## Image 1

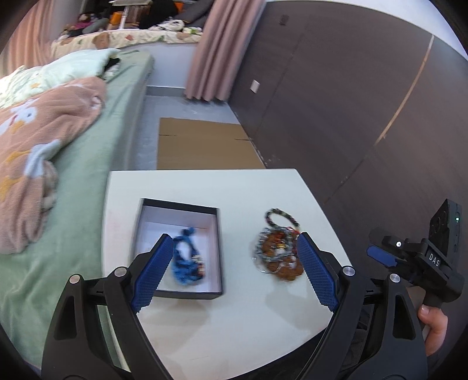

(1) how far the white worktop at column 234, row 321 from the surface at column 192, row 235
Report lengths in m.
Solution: About 0.145 meters.
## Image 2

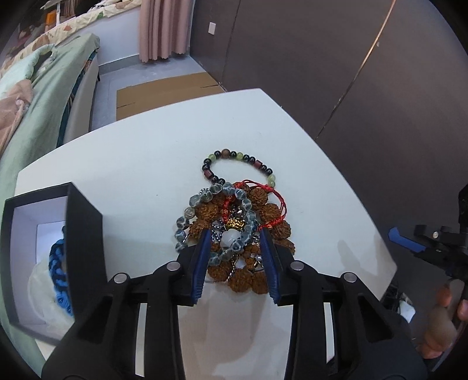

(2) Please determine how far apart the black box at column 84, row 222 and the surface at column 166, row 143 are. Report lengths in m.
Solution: About 0.125 meters, straight-line.
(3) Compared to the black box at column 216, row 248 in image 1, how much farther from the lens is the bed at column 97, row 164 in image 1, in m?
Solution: 0.073 meters behind.
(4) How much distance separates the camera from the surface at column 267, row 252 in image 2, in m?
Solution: It's roughly 0.089 meters from the lens.
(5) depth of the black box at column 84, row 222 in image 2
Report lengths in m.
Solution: Somewhere near 0.099 meters.
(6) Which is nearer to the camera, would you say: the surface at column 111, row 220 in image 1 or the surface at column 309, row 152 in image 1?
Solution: The surface at column 111, row 220 in image 1 is closer to the camera.
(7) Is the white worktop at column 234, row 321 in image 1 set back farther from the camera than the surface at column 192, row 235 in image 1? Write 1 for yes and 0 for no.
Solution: 0
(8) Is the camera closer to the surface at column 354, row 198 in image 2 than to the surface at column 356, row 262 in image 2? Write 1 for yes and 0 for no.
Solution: 0
